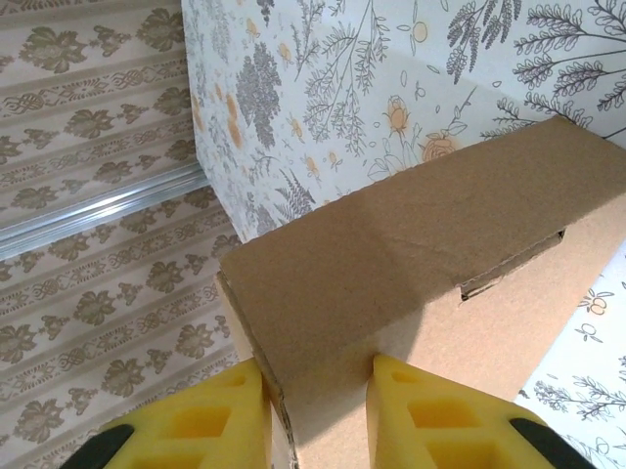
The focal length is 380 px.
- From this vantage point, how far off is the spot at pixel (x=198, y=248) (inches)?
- 31.2 inches
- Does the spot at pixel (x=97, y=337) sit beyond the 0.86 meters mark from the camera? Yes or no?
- no
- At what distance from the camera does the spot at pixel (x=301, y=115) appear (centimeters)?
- 32.1 centimeters
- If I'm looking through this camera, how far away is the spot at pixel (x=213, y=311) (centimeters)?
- 75.2 centimeters
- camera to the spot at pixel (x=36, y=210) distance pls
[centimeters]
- 69.7 centimeters
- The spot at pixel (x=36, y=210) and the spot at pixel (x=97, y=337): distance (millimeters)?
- 260 millimeters
